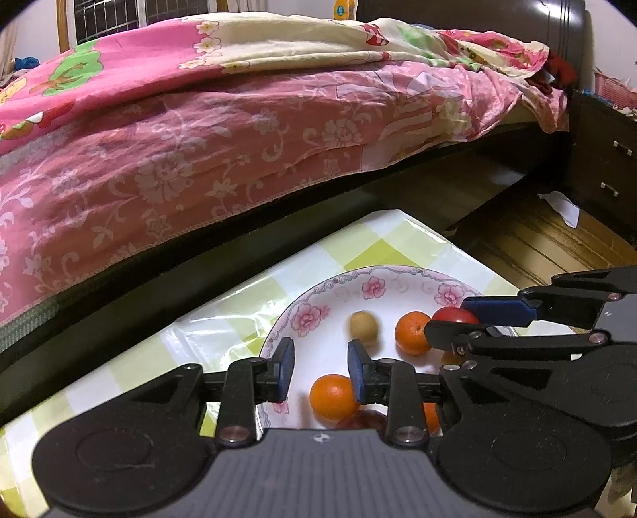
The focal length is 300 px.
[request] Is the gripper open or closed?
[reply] open
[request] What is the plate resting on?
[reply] a green and white checkered cloth
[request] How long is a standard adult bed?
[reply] A standard adult bed is usually about 1.9 to 2 metres long.
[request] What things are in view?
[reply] A bed with pink bedding, a dark nightstand, a checkered cloth, a flowered plate with small round fruits, and a black gripper.
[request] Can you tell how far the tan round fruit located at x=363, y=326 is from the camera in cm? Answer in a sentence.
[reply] I'd estimate 21.0 cm.
